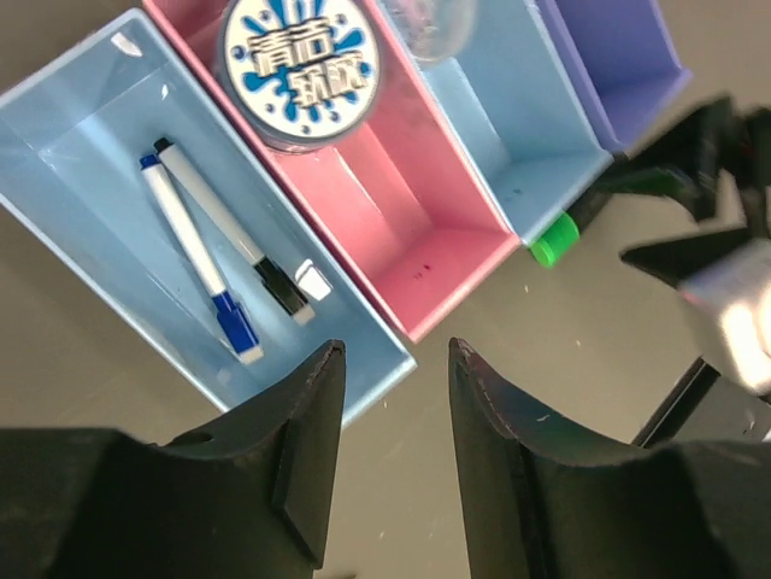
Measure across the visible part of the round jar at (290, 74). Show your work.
Actual span ≈ 6.1 cm
Opposite edges: (219, 74), (378, 74)
Span in the image = 378 - 219 = 159 px
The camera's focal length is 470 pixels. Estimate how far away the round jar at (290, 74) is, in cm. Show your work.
Depth = focal length * actual span / span in the image = 470 * 6.1 / 159 = 18.0 cm
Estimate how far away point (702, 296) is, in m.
0.17
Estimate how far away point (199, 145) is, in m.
0.23
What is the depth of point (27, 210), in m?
0.15
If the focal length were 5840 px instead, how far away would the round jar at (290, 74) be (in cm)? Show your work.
Depth = focal length * actual span / span in the image = 5840 * 6.1 / 159 = 224.1 cm
